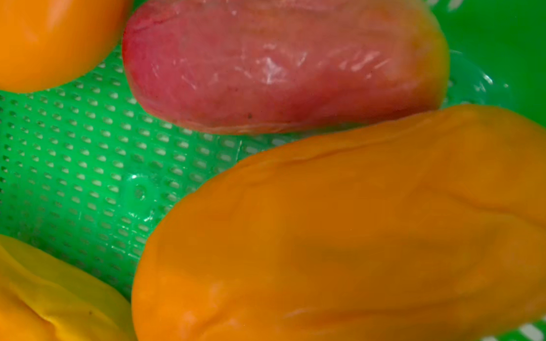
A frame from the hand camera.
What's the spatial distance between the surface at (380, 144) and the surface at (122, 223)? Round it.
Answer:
6 in
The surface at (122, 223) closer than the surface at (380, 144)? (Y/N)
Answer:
N
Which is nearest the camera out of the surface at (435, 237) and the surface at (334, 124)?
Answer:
the surface at (435, 237)
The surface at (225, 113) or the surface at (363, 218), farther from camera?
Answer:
the surface at (225, 113)
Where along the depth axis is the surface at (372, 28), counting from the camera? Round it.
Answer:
4 in
